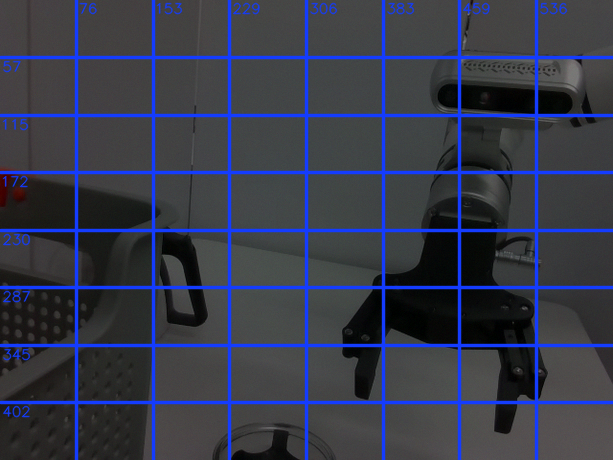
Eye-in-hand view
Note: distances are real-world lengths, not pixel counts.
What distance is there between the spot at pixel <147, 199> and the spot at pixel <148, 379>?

0.101 m

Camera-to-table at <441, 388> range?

0.553 m

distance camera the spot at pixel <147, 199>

0.334 m

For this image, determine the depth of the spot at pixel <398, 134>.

0.850 m

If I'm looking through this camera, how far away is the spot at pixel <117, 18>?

0.673 m

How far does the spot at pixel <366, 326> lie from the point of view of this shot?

0.345 m

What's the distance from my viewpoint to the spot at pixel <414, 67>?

0.826 m

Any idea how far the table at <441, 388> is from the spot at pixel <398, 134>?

0.416 m

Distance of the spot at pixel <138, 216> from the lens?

0.334 m

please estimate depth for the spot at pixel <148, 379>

0.323 m

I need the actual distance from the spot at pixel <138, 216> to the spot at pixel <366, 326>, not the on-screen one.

0.147 m

